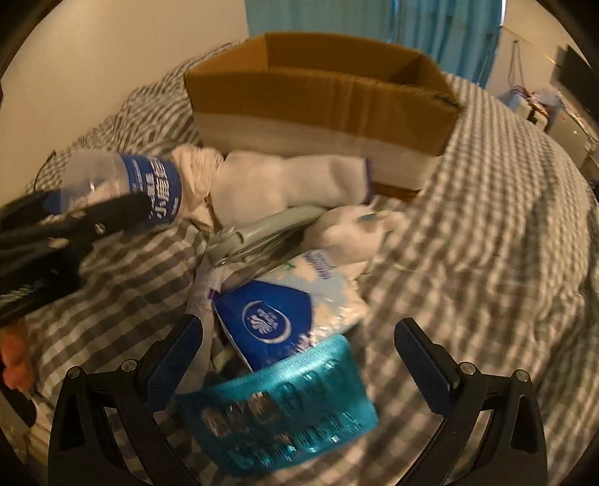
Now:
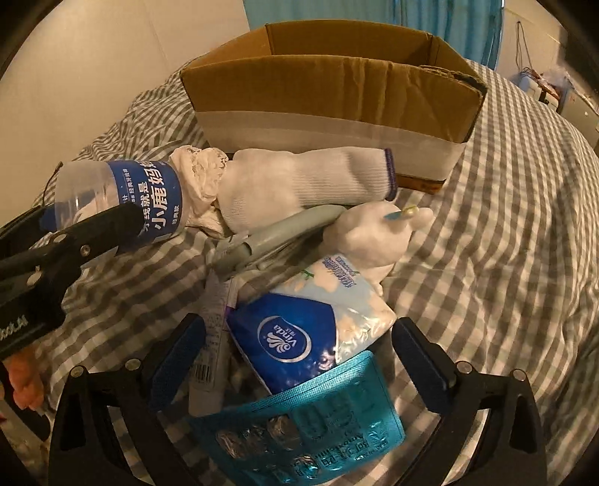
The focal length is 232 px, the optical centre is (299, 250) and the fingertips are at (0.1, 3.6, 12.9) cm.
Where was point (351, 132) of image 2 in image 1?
[337, 141]
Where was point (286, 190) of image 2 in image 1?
[274, 190]
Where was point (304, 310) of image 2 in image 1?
[285, 297]
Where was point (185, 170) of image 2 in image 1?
[184, 167]
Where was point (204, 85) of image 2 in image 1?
[205, 90]
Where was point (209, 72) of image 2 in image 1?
[211, 78]
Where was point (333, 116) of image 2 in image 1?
[320, 126]
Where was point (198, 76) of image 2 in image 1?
[200, 81]
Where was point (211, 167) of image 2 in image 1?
[206, 165]
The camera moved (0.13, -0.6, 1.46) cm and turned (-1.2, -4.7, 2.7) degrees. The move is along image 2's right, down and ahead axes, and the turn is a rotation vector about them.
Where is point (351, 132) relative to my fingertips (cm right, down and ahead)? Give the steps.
Match in image 1: (337, 141)
Lens distortion: too large to triangulate
Depth ≈ 13.5 cm
Right of the camera ≈ 3.4 cm
Down from the camera ≈ -7.8 cm
Offset = (right, down, depth) - fingertips = (3.4, -7.8, 13.5) - (0.1, 3.6, 12.9) = (3.3, -11.4, 0.6) cm
Between the fingers? no
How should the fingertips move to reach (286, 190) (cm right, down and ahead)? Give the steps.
Match in image 1: (274, 190)
Lens distortion: small
With the camera's turn undone = (274, 190) rotated by (1.2, 4.7, -2.7) degrees = (290, 186)
Parallax in x = 290 - 286 = 4 px, too small to triangulate
Depth ≈ 14.2 cm
Right of the camera = (x - centre x) * depth / focal length = (286 - 299) * 14.2 / 232 = -0.8 cm
Down from the camera = (y - centre y) * depth / focal length = (190 - 250) * 14.2 / 232 = -3.7 cm
Offset = (right, down, depth) - fingertips = (-0.8, -3.7, 14.2) - (0.1, 3.6, 12.9) = (-0.9, -7.3, 1.3) cm
Between the fingers? no
